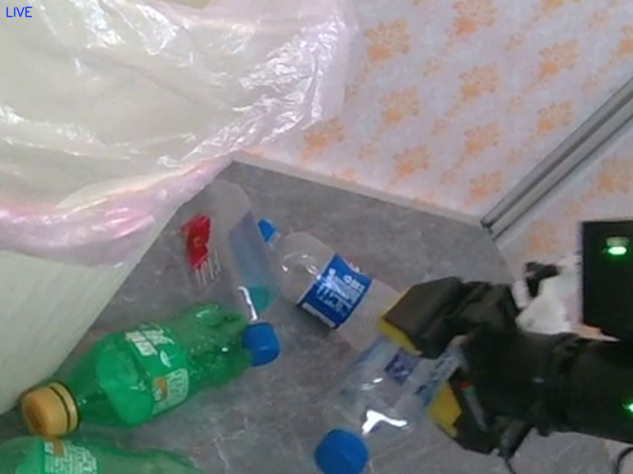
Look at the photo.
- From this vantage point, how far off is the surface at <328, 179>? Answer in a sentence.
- The range from the camera to the surface at <328, 179> is 792 millimetres.
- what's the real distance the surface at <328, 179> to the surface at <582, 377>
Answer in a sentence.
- A string stretched from the surface at <328, 179> to the surface at <582, 377> would measure 460 millimetres.
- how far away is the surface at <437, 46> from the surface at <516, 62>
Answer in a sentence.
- Measured point to point, the surface at <516, 62> and the surface at <437, 46> are 109 millimetres apart.
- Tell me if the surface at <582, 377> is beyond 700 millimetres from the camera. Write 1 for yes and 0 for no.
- 0
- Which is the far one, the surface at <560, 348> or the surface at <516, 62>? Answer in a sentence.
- Of the two, the surface at <560, 348> and the surface at <516, 62>, the farther is the surface at <516, 62>.
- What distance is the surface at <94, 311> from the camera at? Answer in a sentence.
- The surface at <94, 311> has a depth from the camera of 351 millimetres.
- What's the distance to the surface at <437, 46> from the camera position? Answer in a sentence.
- The estimated depth of the surface at <437, 46> from the camera is 738 millimetres.
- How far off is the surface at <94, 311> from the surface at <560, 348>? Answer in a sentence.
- The surface at <560, 348> and the surface at <94, 311> are 267 millimetres apart.
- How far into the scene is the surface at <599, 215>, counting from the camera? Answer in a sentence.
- The surface at <599, 215> has a depth from the camera of 890 millimetres.
